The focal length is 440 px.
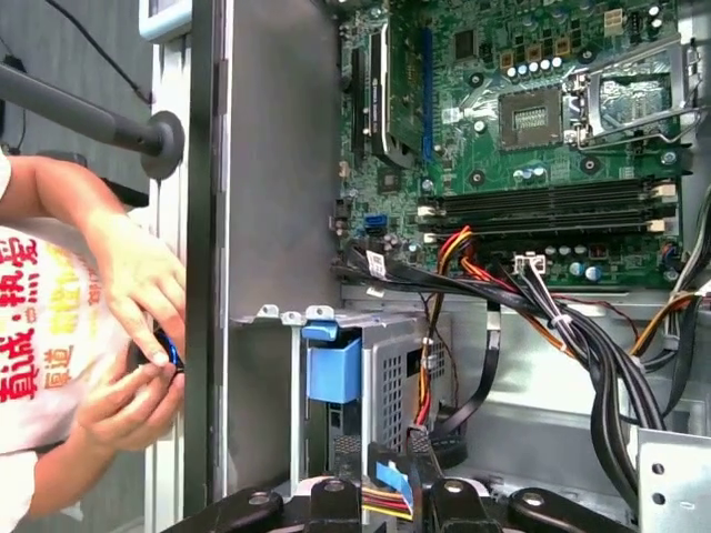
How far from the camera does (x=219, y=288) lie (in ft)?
0.80

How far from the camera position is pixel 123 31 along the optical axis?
66.72 inches

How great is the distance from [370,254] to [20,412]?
601 mm

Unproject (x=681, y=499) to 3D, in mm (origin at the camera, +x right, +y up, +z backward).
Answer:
(110, -76, -146)

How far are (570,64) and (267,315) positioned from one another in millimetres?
260

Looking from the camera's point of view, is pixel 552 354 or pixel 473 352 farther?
pixel 473 352

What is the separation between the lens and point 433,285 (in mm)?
272

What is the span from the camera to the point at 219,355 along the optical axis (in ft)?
0.80

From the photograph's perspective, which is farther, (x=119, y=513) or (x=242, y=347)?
(x=119, y=513)

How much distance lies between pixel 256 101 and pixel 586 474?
0.34 metres

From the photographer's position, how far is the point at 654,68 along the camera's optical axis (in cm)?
27.0

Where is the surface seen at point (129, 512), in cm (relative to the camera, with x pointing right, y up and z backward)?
(-83.6, -90.1, -162.8)

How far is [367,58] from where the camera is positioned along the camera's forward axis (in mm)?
373

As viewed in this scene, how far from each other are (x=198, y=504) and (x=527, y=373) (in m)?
0.23

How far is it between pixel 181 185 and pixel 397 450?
40.3cm

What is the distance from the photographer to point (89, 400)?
45.0cm

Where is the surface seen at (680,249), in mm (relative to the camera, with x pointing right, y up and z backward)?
(196, 13, -262)

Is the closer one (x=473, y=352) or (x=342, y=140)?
(x=473, y=352)

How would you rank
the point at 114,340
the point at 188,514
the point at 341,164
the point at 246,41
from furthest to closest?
the point at 114,340 > the point at 341,164 > the point at 246,41 > the point at 188,514

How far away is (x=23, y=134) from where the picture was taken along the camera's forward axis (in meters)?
2.13

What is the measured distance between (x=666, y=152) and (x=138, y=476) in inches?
73.50

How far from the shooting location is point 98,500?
1.72 metres

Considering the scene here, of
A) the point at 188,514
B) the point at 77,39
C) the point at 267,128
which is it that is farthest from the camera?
the point at 77,39
